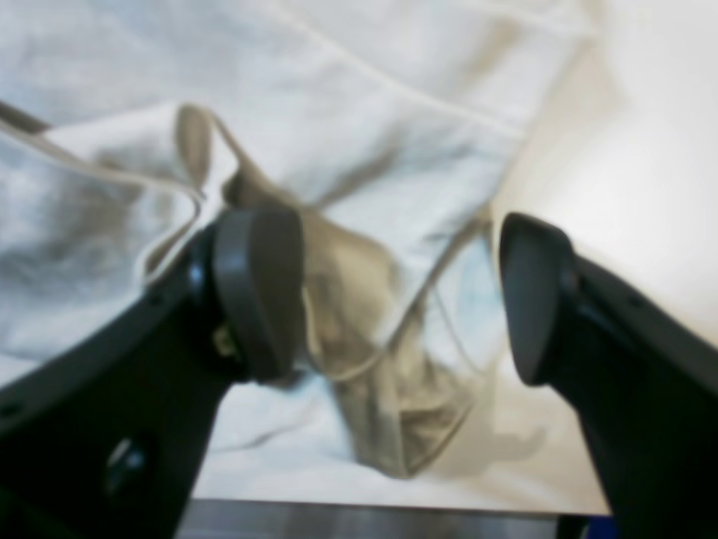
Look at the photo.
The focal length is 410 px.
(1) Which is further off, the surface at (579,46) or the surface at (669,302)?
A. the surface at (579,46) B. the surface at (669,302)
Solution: B
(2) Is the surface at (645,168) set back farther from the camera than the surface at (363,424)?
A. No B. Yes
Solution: A
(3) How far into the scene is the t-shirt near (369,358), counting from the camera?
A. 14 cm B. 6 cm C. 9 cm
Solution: A
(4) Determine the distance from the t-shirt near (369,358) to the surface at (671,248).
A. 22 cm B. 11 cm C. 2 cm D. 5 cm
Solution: B
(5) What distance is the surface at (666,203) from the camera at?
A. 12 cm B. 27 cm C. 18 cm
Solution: A
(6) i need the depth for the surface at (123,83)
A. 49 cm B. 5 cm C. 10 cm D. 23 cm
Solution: C
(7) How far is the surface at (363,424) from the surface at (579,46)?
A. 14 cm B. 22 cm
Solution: A
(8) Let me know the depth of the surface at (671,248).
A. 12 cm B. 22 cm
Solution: A
